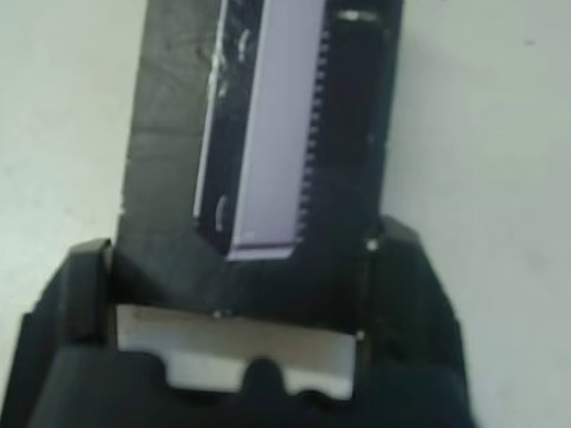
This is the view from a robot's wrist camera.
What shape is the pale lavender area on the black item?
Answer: A long, narrow strip
Point <63, 90> to the spot at <270, 92>, how far? Measure in centimetres. Format: JSON
Answer: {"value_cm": 8}
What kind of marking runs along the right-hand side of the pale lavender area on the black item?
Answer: A row of short, evenly spaced notches or dashes runs along it.
Report the depth value at point <63, 90>. Measure in centimetres. Format: JSON
Answer: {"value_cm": 15}
Given the spot at <270, 92> and point <547, 89>, return the one closer to the camera. Format: JSON
Answer: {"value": "spot at <270, 92>"}
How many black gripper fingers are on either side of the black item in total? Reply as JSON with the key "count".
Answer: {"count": 2}
